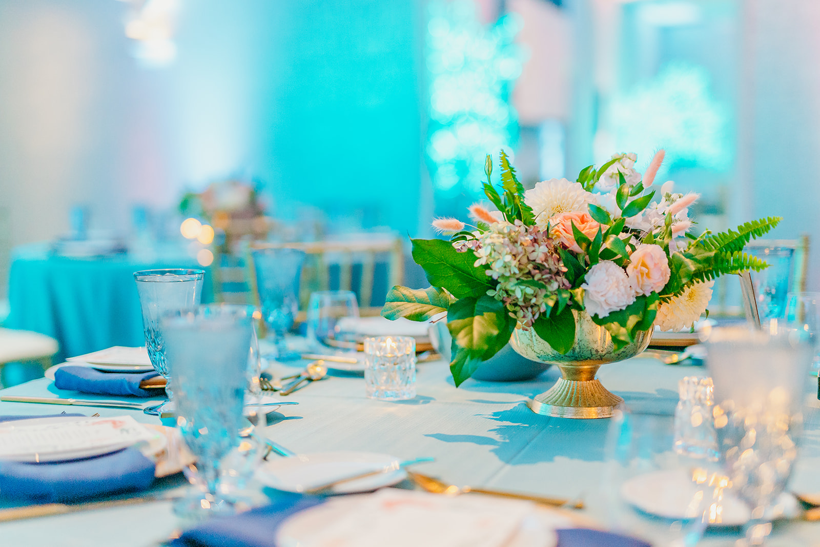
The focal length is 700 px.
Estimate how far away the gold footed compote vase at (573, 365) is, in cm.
90.8
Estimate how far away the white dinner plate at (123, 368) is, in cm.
110.5
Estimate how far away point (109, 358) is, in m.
1.183
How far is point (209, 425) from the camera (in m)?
0.587
